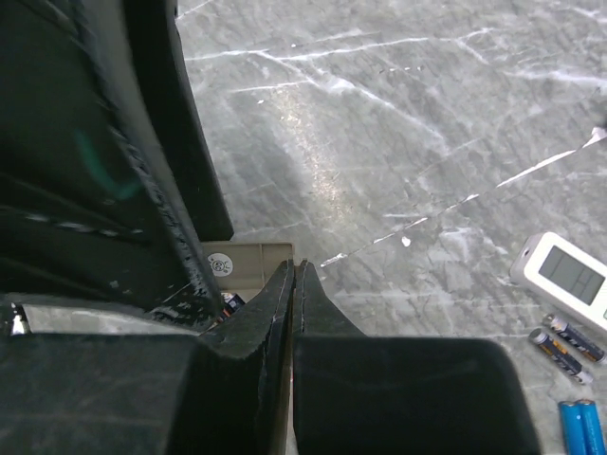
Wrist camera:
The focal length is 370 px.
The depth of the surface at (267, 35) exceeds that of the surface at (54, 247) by 7.4 inches.
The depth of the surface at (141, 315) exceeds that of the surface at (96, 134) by 1.2 inches.
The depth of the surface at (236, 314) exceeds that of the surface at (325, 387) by 2.5 inches.
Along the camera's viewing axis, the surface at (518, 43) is 10.8 inches out.
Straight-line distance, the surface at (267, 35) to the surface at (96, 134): 9.3 inches.
